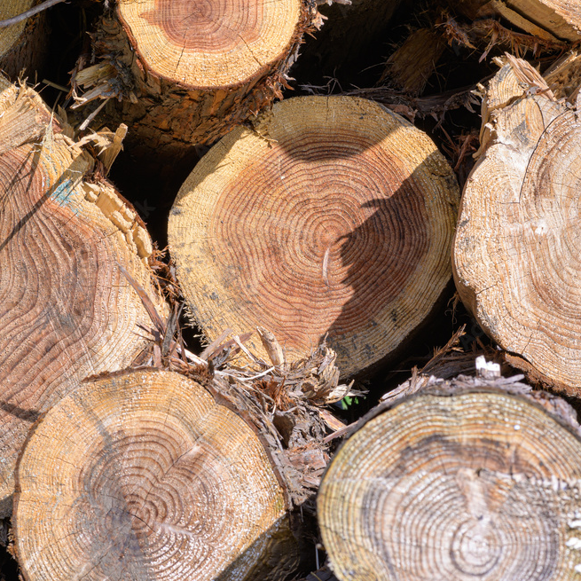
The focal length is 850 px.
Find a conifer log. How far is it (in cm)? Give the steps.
Pixel: (317, 230)
Edges: (174, 256), (456, 200)
Apparent size = √((456 − 174)² + (256 − 200)²) = 288 px
Actual size ≈ 30.0 cm
Distance = focal length × actual size ÷ apparent size = 850 × 30.0 ÷ 288 = 88.5 cm
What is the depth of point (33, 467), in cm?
70.0
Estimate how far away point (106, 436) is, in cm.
70.8
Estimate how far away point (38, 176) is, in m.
0.821
